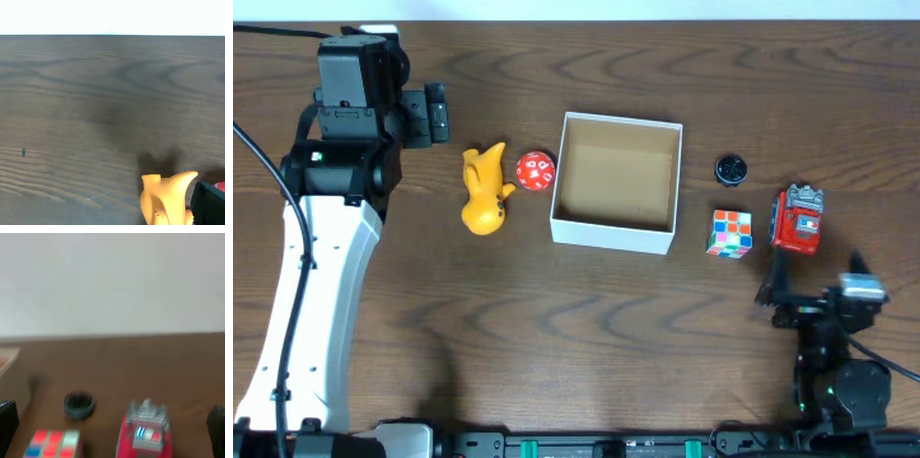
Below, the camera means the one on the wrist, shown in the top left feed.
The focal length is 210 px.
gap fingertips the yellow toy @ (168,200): 21.5 centimeters.
